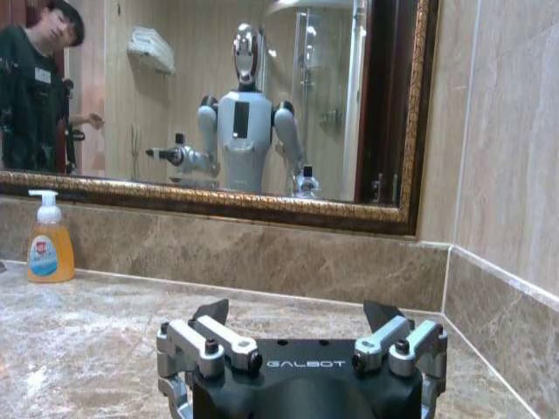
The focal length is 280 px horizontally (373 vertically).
What depth does the camera see the point at (266,285) at?
Answer: 68.9 cm.
What depth does the camera see the point at (315,298) at?
Answer: 68.4 cm.
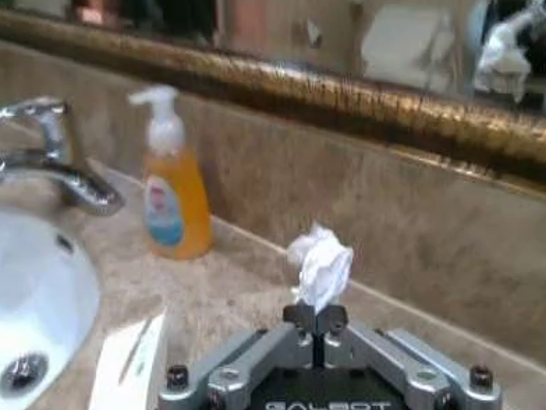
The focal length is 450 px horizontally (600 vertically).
What depth does the camera see the point at (106,74) at?
Answer: 68.5 cm.
What depth does the camera see the point at (9,191) at?
Answer: 73.3 cm.
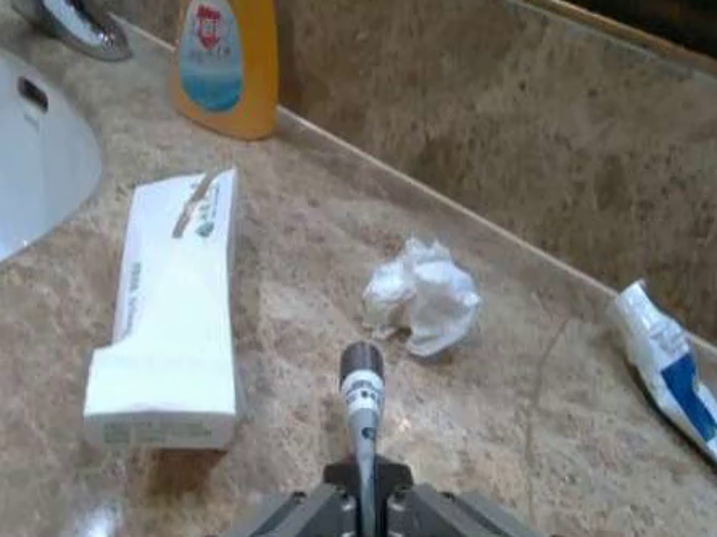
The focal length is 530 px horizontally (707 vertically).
What depth does the camera see the point at (402,152) at?
Answer: 44.9 cm.
What depth does the camera see the point at (625,221) at?
Answer: 38.0 cm.
